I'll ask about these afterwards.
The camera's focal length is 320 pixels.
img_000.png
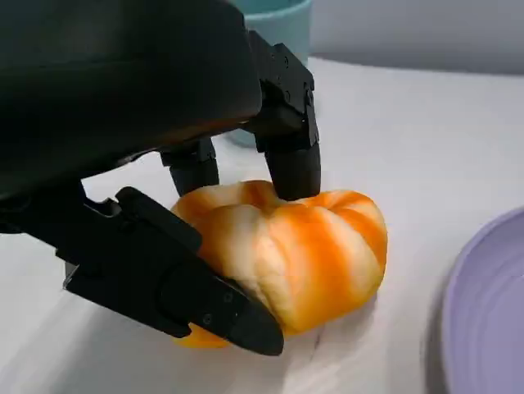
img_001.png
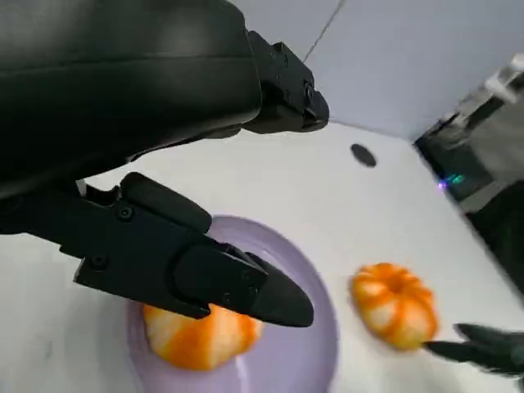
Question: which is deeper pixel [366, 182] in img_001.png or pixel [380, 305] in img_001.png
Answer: Pixel [366, 182] in img_001.png

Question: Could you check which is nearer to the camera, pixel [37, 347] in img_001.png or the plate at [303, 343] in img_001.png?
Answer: Pixel [37, 347] in img_001.png

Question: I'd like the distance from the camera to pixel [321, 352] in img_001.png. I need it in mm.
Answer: 294 mm

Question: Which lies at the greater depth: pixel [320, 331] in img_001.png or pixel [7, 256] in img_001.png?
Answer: Pixel [320, 331] in img_001.png

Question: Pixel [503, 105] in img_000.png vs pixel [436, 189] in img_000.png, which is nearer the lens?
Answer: Pixel [436, 189] in img_000.png

